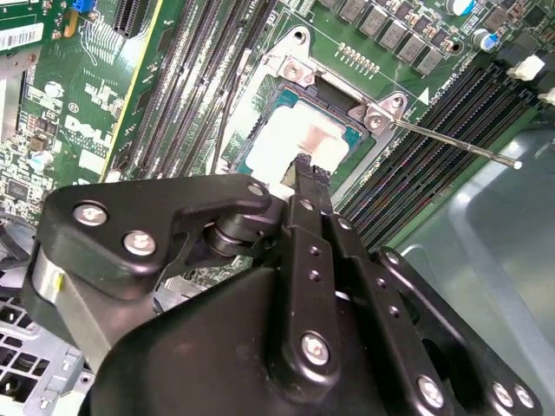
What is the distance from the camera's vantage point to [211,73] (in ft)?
0.526

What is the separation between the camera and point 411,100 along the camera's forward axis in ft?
0.542

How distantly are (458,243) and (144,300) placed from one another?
0.165 metres

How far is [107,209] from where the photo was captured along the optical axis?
0.073 m

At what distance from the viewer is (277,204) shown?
0.395ft

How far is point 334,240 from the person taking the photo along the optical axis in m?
0.113

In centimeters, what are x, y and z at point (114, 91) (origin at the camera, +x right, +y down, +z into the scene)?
(-8.1, -5.7, 17.0)

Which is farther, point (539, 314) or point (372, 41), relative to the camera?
point (372, 41)

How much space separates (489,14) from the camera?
0.142 m

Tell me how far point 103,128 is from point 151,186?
0.387ft

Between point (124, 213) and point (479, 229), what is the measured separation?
0.168 m

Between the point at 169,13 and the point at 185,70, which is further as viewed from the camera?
the point at 185,70

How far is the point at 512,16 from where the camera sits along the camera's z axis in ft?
0.464

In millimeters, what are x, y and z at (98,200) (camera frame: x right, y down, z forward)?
(-38, -1, 74)

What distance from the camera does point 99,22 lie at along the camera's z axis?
0.498ft

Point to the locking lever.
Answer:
(452, 143)

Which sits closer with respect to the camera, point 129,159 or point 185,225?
point 185,225
